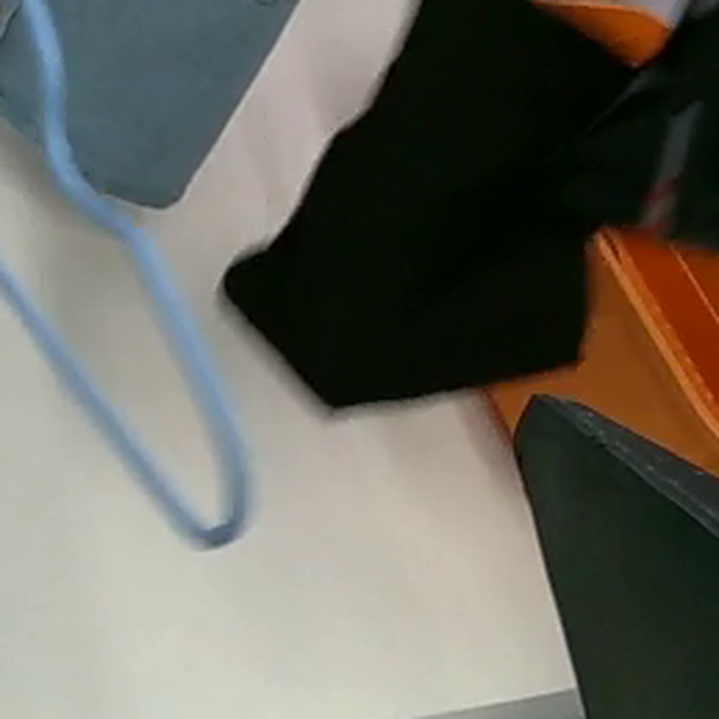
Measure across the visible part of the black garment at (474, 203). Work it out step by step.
Physical size ≈ 20.6 cm
Edge pixels: (344, 405), (584, 35)
Size in pixels = √((584 − 344)² + (405 − 35)²) = 441 px
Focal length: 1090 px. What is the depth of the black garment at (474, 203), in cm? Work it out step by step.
Distance from the camera = focal length × physical size / size in pixels = 1090 × 20.6 / 441 = 50.9 cm
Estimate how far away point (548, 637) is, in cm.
70.1
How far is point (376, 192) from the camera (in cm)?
46.4
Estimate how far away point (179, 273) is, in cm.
70.9
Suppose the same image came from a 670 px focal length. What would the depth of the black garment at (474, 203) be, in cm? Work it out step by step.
Distance from the camera = focal length × physical size / size in pixels = 670 × 20.6 / 441 = 31.3 cm
